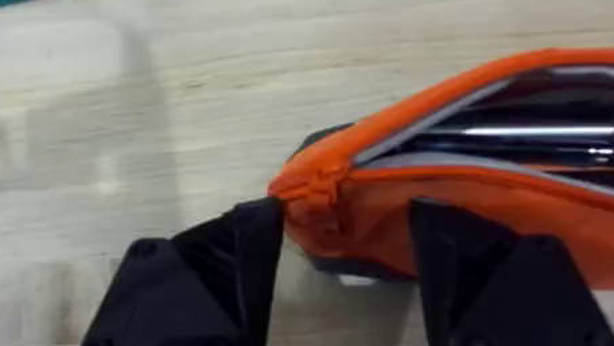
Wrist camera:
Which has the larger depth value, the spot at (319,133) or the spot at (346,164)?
the spot at (319,133)

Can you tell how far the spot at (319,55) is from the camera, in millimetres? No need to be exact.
296 millimeters

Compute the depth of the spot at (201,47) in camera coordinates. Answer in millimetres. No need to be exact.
311 millimeters

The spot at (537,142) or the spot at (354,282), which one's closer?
the spot at (537,142)

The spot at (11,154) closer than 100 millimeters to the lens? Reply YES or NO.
NO

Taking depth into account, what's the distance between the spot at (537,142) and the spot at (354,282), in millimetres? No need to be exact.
117 millimeters

